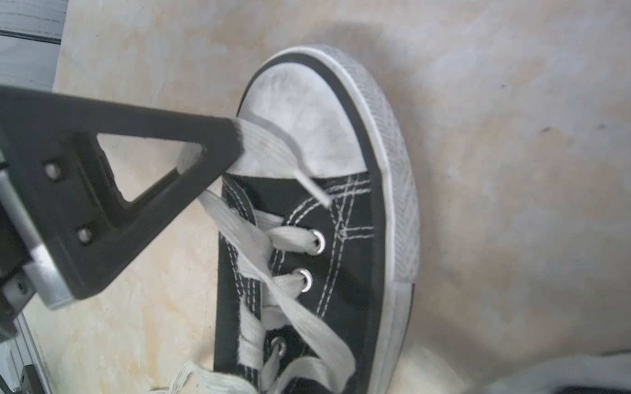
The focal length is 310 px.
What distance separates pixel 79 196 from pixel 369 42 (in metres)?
0.130

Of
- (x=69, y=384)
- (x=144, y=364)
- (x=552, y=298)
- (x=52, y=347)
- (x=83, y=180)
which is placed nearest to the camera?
(x=83, y=180)

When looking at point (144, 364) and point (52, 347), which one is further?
point (52, 347)

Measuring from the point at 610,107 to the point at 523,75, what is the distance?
0.080ft

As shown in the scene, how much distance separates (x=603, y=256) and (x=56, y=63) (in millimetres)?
583

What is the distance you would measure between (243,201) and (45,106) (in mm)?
71

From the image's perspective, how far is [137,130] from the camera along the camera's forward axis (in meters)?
0.098

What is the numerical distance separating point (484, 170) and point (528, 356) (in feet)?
0.194

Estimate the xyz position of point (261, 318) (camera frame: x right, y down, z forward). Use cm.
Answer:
(-2.1, 4.4, 11.3)

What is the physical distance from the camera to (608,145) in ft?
0.348

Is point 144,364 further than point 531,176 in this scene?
Yes

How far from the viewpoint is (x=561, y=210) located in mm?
109

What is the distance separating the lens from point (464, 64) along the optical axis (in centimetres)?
12.8

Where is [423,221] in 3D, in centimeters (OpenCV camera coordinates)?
(4.1, 1.0, 12.8)

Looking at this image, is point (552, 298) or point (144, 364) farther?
point (144, 364)

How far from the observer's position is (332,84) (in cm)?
11.2

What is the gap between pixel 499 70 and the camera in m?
0.122

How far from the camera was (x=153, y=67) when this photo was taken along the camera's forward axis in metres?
0.249

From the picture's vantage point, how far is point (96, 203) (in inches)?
3.46

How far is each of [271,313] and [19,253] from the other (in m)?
0.084

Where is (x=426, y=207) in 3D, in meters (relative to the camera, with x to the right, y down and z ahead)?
(0.042, 0.005, 0.128)

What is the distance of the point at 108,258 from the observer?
89 mm

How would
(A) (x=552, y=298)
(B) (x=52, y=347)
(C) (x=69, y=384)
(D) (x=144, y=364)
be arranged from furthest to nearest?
(B) (x=52, y=347) > (C) (x=69, y=384) > (D) (x=144, y=364) > (A) (x=552, y=298)
